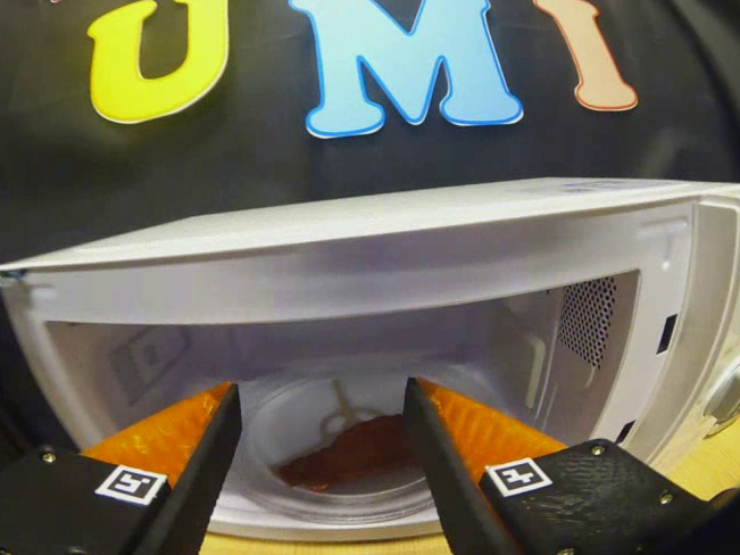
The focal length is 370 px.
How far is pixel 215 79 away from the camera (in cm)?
45.2

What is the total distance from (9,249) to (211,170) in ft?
1.519

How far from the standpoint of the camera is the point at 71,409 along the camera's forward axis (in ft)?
0.450

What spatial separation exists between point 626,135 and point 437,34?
1.292 feet

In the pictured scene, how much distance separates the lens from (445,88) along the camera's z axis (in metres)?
0.488

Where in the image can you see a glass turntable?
[283, 436]

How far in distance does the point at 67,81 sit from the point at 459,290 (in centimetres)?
74.8

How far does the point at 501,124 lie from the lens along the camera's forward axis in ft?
1.658

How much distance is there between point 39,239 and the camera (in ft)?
1.520

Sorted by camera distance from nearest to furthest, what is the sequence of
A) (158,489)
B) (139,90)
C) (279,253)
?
1. (158,489)
2. (279,253)
3. (139,90)

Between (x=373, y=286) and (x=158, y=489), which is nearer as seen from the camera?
(x=158, y=489)

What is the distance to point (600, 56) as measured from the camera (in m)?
0.478

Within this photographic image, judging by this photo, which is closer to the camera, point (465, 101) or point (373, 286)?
point (373, 286)

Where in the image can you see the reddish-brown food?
(356, 454)

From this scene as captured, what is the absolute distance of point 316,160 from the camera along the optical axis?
0.498 m

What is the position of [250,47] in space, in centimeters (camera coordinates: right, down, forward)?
(-17.3, -40.3, 44.6)

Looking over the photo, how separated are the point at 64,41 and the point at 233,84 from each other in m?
0.427

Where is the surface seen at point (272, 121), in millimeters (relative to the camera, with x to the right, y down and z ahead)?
(-137, -257, 478)

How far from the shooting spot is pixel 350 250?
0.110m
